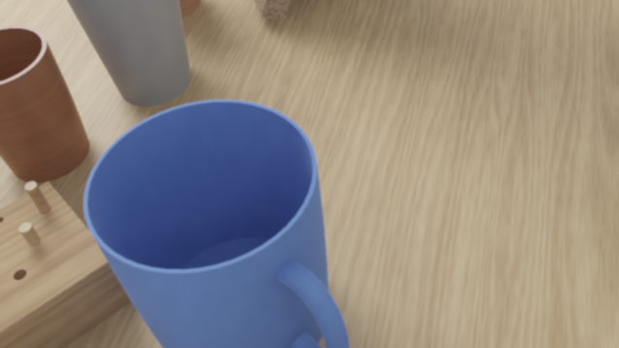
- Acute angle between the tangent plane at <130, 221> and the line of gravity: 1°
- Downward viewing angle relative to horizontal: 46°
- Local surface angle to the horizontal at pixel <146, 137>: 90°
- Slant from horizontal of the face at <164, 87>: 84°
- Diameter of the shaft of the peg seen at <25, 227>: 7 mm
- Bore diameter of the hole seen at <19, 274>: 7 mm
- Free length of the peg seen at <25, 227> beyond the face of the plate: 12 mm
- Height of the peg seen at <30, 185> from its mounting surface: 20 mm
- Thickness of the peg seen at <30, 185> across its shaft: 6 mm
